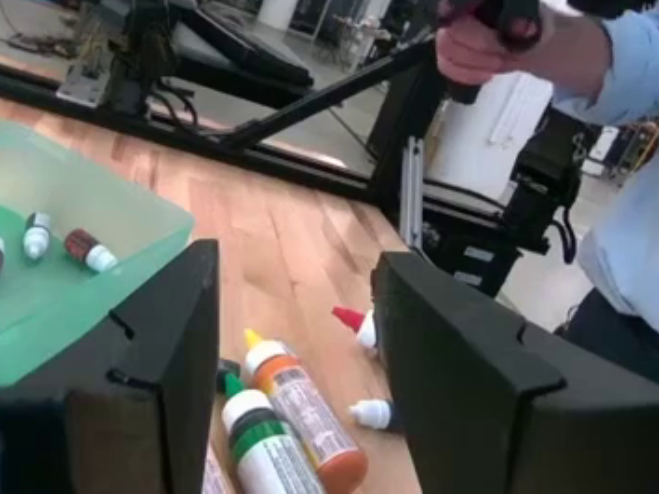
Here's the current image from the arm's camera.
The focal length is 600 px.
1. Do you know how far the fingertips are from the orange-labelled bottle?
23.9 centimeters
